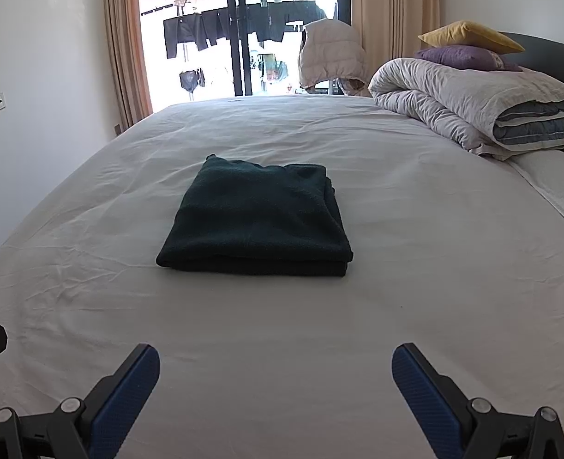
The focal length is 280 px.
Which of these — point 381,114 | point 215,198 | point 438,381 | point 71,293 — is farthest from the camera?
point 381,114

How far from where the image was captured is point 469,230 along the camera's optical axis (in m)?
0.402

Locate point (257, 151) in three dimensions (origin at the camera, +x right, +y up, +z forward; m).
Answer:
(-0.057, 0.186, 0.652)

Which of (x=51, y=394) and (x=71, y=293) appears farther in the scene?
(x=71, y=293)

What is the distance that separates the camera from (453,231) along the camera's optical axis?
1.305 ft

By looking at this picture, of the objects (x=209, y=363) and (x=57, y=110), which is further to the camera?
(x=57, y=110)

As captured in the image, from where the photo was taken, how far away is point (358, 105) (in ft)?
4.039

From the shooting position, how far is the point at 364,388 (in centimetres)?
21.4

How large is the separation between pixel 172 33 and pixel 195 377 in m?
3.536

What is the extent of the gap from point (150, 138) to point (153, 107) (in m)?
1.512

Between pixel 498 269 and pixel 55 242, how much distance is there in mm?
718

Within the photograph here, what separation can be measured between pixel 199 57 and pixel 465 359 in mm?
3534

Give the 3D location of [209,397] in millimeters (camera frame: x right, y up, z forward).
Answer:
(-63, -143, 205)

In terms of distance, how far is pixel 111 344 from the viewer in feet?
0.784

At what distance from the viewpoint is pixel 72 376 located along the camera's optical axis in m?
0.200

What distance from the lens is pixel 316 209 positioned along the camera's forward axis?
39.1 centimetres

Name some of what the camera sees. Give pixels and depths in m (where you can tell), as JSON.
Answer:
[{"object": "wide bed", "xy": [274, 358], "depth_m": 0.242}, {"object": "mustard-yellow cushion", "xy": [470, 33]}, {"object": "purple cushion", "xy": [463, 58], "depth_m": 0.775}]

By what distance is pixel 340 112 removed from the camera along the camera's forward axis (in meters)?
1.069
